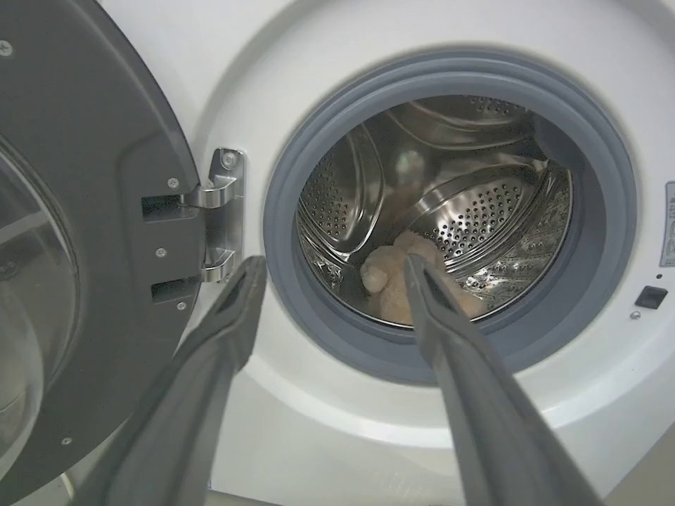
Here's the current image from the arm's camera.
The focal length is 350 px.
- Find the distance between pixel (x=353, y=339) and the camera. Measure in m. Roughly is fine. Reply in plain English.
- 0.41 m.
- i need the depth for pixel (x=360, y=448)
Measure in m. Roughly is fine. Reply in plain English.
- Somewhere near 0.43 m.
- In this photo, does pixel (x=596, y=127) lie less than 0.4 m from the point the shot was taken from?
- yep
